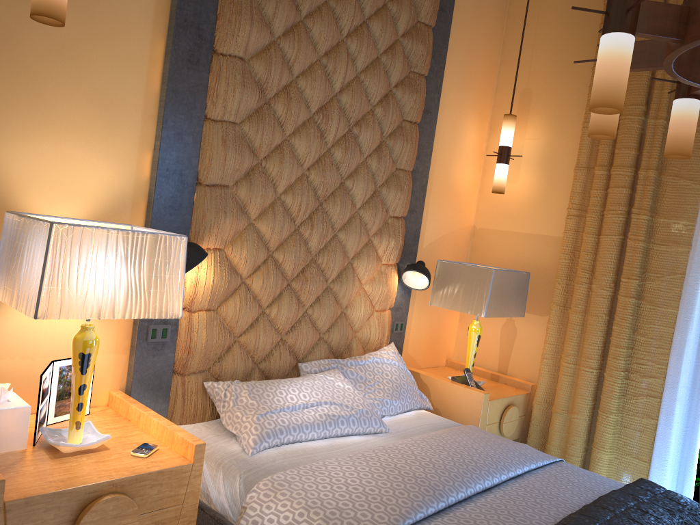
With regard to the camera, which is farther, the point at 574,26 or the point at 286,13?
the point at 574,26

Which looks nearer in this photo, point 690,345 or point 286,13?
point 286,13

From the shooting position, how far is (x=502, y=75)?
4.40m

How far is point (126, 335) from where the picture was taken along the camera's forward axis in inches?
104

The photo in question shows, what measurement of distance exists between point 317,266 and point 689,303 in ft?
6.77

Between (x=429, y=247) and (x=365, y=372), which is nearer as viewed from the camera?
(x=365, y=372)

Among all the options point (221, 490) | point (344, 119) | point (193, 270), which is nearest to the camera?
point (221, 490)

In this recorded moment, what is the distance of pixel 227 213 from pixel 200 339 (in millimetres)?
596

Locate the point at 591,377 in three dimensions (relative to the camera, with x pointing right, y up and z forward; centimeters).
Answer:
(145, -61, 365)

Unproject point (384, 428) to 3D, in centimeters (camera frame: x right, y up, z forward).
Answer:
(17, -76, 302)

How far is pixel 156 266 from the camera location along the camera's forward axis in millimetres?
2067

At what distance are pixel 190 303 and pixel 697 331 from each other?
2.74m

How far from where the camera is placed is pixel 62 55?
2296 mm

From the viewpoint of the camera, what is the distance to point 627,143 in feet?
11.7

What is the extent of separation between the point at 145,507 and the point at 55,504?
314 millimetres

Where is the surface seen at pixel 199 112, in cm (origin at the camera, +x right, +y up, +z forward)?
(-66, 72, 269)

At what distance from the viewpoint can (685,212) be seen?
339 centimetres

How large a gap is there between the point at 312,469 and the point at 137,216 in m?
1.29

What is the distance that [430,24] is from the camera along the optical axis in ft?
12.1

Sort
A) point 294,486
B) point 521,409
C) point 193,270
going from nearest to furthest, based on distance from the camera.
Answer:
point 294,486, point 193,270, point 521,409

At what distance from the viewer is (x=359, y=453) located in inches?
103

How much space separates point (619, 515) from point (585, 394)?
4.74ft

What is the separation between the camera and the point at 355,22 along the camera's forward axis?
323 cm
